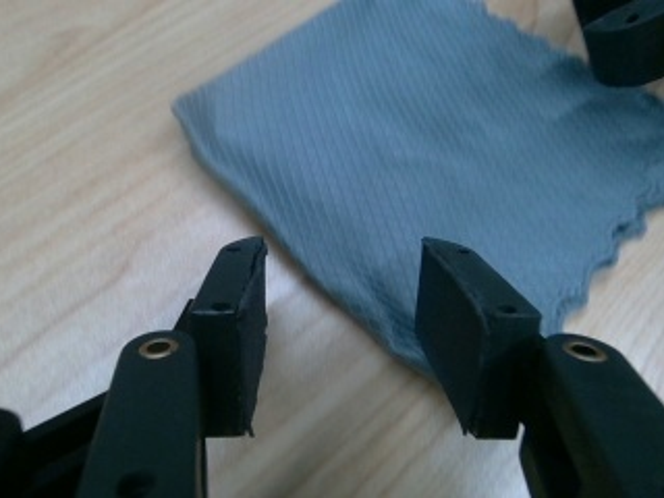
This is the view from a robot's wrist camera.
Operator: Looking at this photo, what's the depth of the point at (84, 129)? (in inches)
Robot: 5.4 in
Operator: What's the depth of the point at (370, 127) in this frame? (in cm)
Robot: 14.1 cm
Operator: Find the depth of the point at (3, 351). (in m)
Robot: 0.103 m
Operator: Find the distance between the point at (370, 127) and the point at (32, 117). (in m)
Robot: 0.109 m
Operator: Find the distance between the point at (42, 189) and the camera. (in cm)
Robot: 12.6 cm
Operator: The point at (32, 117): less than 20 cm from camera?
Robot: yep
